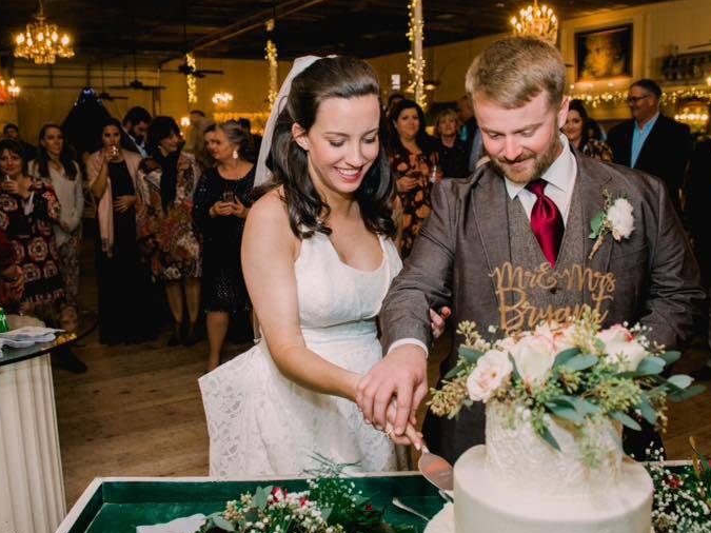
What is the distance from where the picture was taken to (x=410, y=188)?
525 cm

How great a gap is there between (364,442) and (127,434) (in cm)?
258

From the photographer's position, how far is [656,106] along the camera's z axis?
5.21 meters

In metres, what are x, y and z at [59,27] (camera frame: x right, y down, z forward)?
(-5.99, -4.83, 13.57)

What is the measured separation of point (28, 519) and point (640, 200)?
7.34ft

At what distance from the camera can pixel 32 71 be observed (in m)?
19.0

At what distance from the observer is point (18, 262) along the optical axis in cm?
460

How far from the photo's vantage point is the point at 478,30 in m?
15.1

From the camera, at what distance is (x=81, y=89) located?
779 inches

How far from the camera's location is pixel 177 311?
594 centimetres

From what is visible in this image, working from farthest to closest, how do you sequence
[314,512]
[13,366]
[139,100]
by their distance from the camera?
[139,100], [13,366], [314,512]

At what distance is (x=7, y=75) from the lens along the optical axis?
59.6 ft

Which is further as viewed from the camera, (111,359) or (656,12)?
(656,12)

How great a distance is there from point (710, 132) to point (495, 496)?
12786 mm

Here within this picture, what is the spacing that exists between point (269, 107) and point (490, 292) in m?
14.9

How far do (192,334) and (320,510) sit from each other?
5.05 metres

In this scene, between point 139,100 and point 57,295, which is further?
point 139,100

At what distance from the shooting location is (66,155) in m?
5.84

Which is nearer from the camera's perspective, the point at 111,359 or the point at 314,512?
the point at 314,512

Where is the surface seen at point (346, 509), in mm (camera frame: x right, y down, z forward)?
(-18, 474, 1328)

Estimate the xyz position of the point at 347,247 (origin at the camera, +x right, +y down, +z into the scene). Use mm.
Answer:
(-24, -57, 1971)

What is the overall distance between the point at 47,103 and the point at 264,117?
648cm

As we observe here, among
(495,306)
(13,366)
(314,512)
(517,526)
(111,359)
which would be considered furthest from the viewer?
(111,359)
